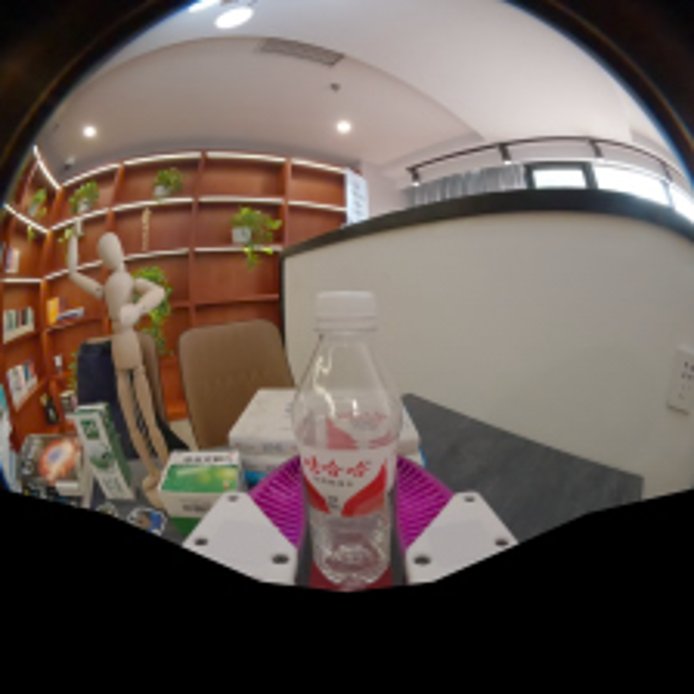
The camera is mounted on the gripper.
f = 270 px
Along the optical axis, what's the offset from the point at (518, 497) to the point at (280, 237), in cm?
189.1 centimeters
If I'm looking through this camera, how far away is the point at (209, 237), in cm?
190.6 centimeters
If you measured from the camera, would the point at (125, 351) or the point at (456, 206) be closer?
the point at (125, 351)
